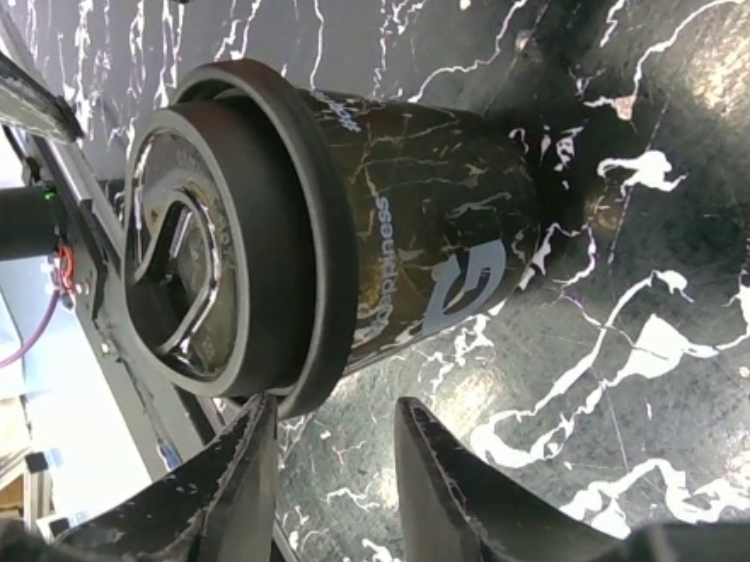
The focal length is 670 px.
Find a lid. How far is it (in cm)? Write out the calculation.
Location: (219, 276)
Edges: (219, 101), (219, 395)
Apparent size = 395 - 101 = 294 px
Actual size ≈ 6.7 cm
Depth = focal length × actual size / apparent size = 670 × 6.7 / 294 = 15.3 cm
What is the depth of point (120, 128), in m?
0.465
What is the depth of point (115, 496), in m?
0.666
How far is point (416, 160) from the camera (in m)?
0.162
